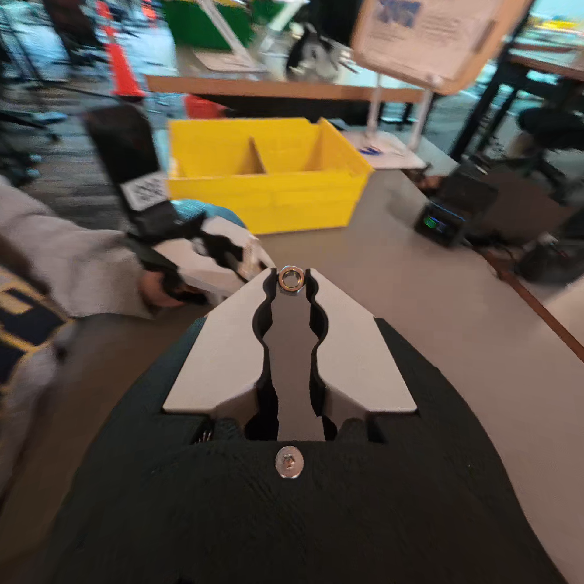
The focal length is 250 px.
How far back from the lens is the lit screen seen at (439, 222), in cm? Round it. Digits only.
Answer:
40
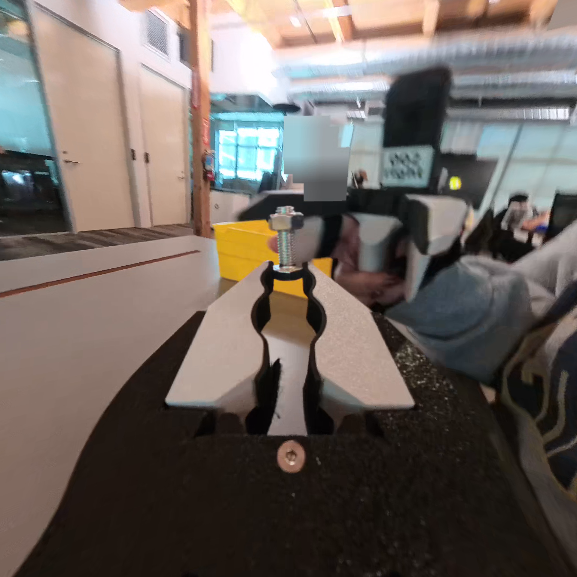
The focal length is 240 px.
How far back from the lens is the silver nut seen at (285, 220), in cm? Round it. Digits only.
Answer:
12
